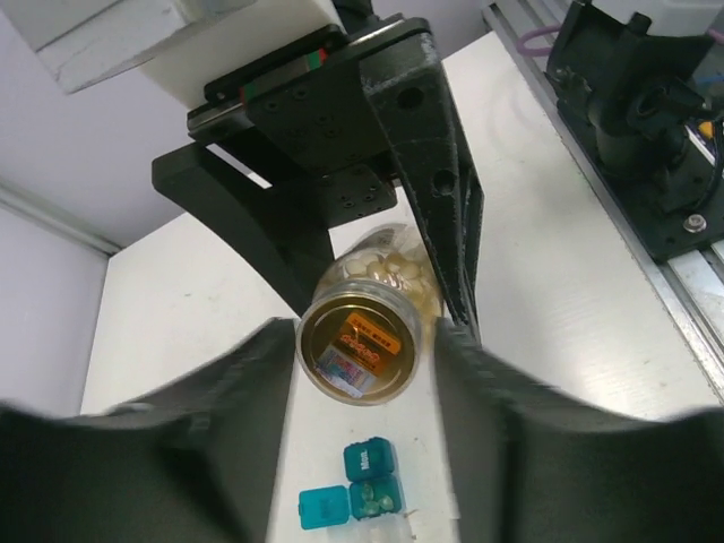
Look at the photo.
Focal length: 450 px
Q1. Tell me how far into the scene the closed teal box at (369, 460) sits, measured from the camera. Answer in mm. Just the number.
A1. 360

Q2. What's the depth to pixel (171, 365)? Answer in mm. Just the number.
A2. 566

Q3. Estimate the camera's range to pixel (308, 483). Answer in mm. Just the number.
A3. 403

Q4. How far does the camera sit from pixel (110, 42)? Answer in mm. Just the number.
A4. 93

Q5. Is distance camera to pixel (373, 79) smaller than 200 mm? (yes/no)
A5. Yes

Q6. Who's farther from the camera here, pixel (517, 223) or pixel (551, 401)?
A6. pixel (517, 223)

